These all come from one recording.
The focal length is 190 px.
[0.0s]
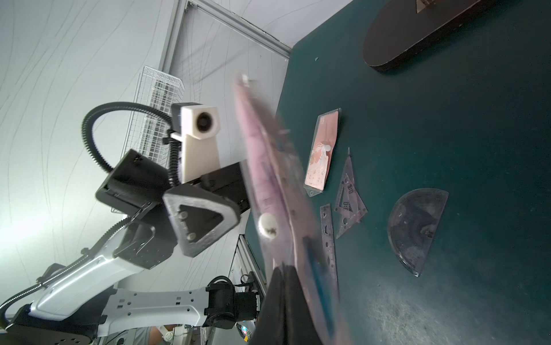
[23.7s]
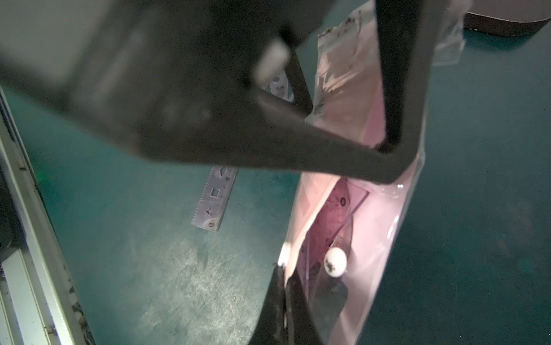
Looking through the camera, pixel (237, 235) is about 0.211 metres away.
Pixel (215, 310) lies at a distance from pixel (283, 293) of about 0.153 metres.
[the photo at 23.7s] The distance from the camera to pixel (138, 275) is 0.209 metres.
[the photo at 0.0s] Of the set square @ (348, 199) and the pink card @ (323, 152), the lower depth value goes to the set square.
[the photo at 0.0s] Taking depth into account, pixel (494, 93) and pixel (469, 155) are 0.066 metres apart.
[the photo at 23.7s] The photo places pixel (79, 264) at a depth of 0.221 metres.
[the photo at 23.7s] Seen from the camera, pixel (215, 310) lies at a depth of 0.190 metres.
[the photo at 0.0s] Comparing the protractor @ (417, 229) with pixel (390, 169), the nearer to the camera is the protractor @ (417, 229).
